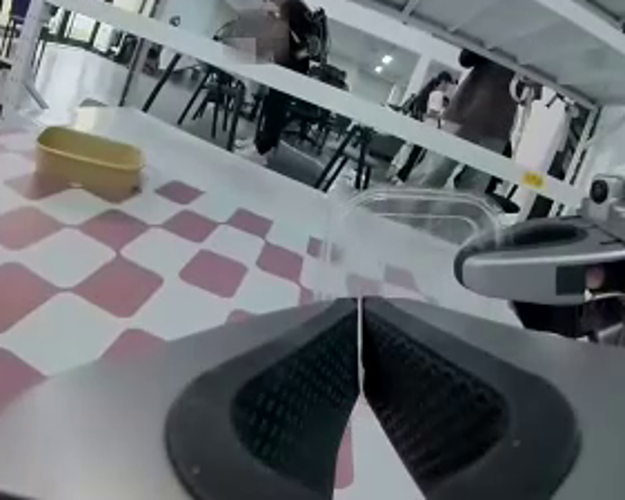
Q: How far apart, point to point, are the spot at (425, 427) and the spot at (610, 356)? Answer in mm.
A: 48 mm.
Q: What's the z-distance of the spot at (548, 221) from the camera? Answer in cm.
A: 21.7 cm.
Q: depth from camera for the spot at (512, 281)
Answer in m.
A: 0.184 m.
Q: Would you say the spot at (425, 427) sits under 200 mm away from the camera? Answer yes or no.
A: Yes.
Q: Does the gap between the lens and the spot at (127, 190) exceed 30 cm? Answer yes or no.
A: Yes.
